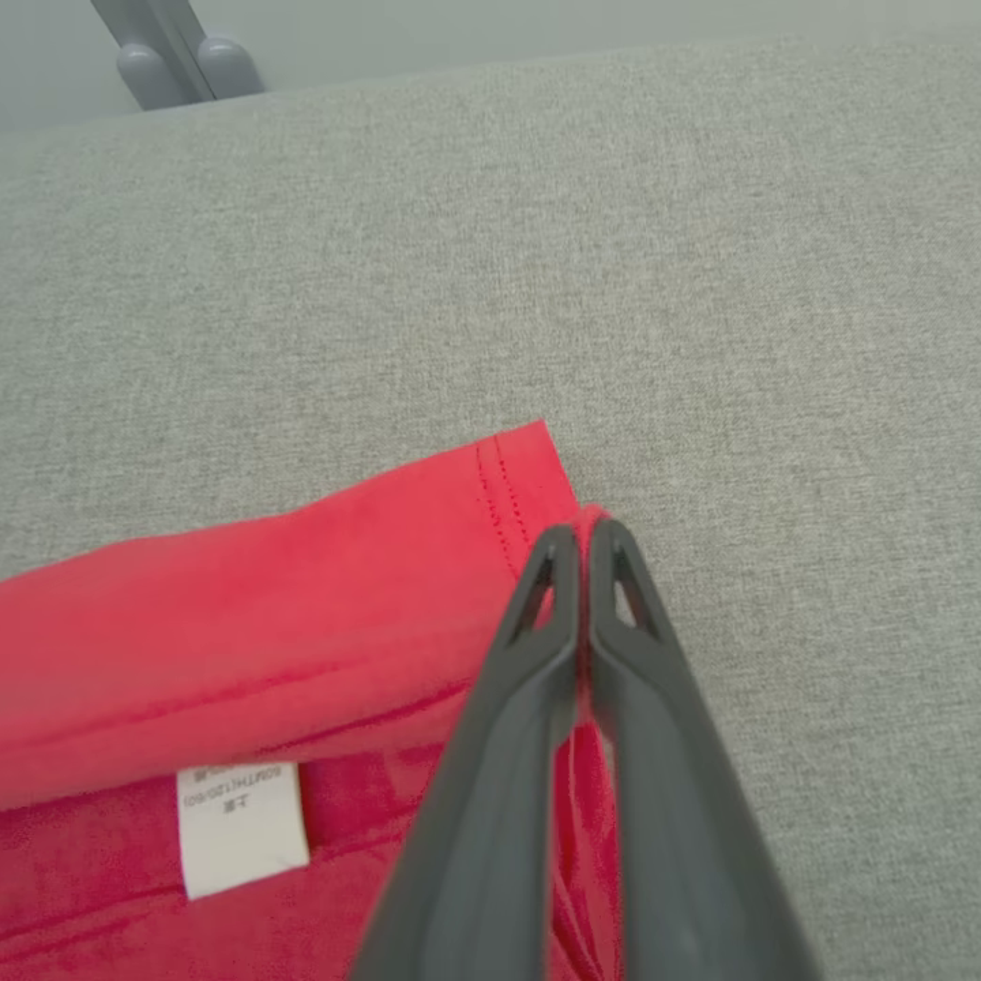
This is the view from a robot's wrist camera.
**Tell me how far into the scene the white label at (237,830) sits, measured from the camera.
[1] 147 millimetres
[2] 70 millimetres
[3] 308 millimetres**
[1]

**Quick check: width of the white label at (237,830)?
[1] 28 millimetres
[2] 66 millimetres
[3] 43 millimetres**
[1]

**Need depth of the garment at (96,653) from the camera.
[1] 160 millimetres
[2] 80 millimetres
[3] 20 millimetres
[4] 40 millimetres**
[1]

